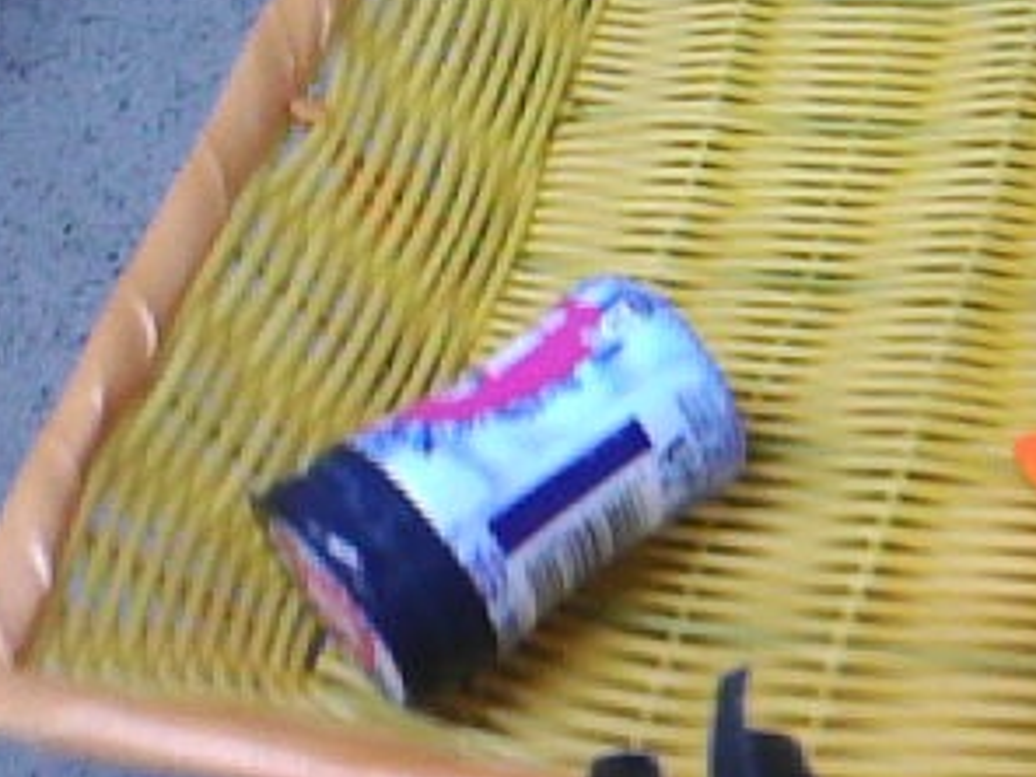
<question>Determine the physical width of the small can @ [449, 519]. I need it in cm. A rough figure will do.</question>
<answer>~4 cm.</answer>
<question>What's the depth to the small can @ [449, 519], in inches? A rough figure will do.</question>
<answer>~11 in.</answer>
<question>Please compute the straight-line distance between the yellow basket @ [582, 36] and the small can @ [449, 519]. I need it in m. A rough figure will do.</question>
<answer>~0.18 m.</answer>
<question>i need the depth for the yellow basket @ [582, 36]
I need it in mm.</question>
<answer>~427 mm.</answer>
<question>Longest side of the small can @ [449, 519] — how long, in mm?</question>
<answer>~82 mm.</answer>
